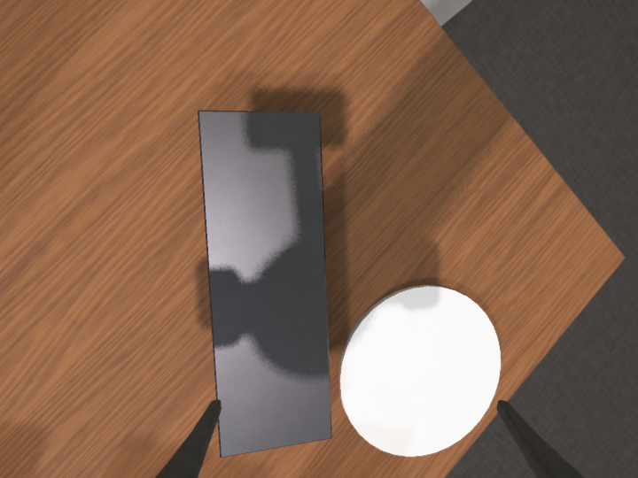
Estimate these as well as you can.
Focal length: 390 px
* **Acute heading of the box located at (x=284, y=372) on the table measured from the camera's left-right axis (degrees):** 88
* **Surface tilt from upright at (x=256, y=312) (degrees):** 90
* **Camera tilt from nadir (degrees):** 14
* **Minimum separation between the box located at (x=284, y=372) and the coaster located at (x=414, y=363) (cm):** 1
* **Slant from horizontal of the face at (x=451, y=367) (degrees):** 0
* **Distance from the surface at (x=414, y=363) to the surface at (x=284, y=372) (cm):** 8
